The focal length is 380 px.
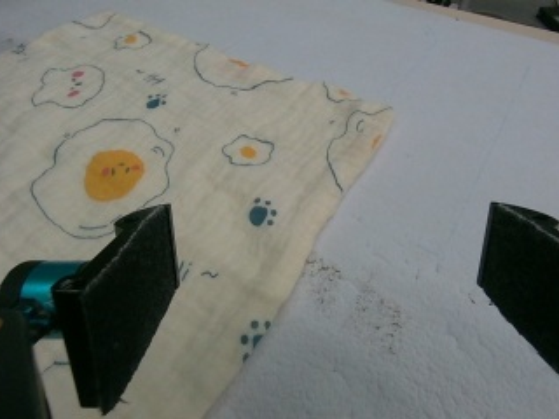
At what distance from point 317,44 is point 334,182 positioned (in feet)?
0.51

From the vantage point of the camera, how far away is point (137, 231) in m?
0.08

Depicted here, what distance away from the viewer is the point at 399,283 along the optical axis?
16.1cm

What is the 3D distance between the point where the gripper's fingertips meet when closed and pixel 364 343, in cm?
5.8

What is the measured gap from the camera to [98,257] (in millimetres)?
75

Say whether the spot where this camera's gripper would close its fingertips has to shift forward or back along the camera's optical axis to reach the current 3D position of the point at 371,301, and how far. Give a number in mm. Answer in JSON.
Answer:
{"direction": "forward", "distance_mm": 44}

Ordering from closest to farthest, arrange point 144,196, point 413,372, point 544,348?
point 544,348 → point 413,372 → point 144,196

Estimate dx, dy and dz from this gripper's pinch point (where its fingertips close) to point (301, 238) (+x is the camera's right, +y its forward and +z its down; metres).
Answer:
(-0.001, 0.066, 0.005)

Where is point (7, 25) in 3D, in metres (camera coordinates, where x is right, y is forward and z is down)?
(-0.240, 0.338, -0.163)

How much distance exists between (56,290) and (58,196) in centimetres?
15.8

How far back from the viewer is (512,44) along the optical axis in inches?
11.74

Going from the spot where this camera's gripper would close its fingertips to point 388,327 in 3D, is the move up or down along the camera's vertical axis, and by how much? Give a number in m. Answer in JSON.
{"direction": "down", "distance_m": 0.038}

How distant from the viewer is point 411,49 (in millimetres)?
295

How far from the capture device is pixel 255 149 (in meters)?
0.22

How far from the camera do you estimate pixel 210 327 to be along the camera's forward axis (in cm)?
15.0

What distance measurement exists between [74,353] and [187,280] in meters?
0.10

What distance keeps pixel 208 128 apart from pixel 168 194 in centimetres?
5.8

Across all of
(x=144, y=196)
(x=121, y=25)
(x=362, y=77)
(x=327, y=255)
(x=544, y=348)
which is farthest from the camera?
(x=121, y=25)

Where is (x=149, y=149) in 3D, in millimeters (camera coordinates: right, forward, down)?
(-76, 223, -35)

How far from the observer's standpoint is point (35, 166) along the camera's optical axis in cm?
21.5

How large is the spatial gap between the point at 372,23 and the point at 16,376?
351mm

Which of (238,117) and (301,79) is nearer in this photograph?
(238,117)

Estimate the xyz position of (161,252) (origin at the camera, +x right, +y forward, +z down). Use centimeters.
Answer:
(-2.9, 9.5, 1.1)

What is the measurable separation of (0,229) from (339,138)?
0.18 meters

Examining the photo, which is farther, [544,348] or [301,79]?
[301,79]

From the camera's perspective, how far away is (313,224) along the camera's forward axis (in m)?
0.18
